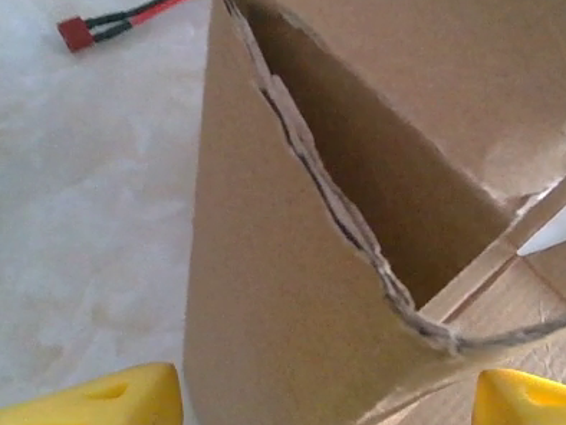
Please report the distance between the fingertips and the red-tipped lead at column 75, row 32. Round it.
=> 22 cm.
